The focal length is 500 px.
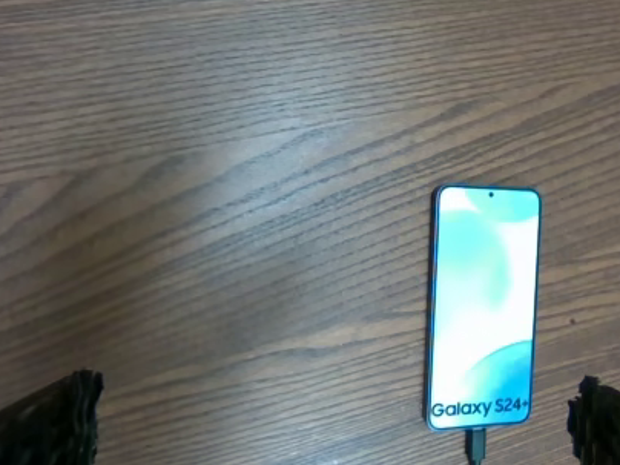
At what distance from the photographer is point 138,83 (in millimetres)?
281

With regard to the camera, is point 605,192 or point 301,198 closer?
point 301,198

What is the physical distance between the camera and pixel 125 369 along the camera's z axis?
28.6 centimetres

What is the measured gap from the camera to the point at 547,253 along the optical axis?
1.093 ft

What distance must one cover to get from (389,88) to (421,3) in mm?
58

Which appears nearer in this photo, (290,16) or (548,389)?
(290,16)

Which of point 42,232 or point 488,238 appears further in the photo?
point 488,238

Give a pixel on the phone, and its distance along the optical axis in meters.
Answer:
(482,309), 0.317 meters

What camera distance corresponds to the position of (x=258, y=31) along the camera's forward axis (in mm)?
291

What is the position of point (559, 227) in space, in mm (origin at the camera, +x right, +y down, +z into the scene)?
(173, -3, 334)

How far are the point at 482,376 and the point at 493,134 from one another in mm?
159

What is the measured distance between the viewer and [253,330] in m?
0.298

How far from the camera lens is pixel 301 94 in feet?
0.975

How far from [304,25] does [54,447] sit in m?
0.266

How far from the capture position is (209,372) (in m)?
0.295

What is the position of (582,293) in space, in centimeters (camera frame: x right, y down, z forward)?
(19.3, 4.4, 34.0)

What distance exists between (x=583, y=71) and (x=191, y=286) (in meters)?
0.297

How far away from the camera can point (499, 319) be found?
319mm
